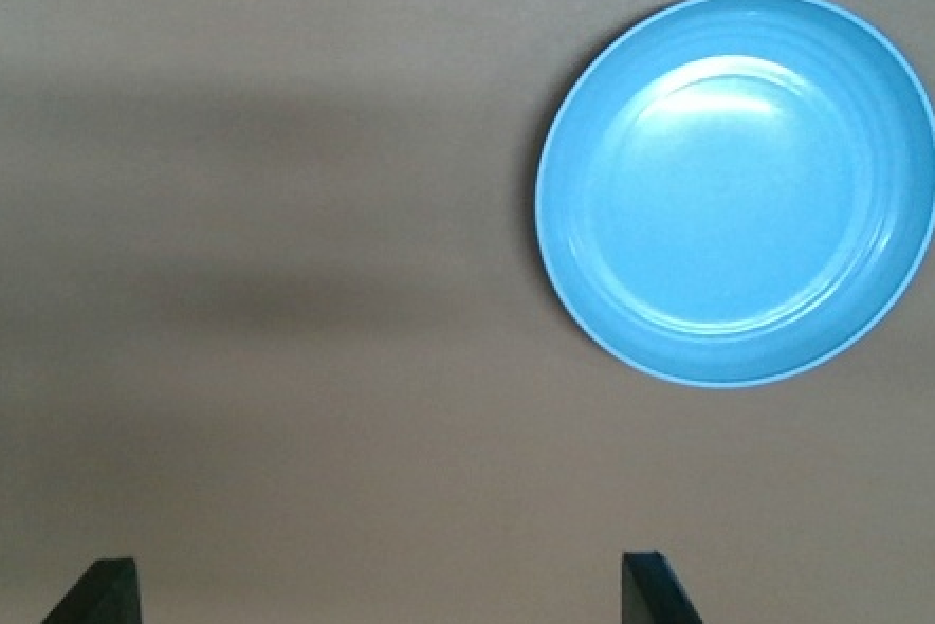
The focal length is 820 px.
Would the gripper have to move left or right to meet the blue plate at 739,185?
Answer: right
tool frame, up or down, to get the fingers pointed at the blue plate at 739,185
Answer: Up.
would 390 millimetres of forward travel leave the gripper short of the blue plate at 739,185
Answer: No.
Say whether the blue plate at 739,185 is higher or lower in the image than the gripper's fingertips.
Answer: Higher.
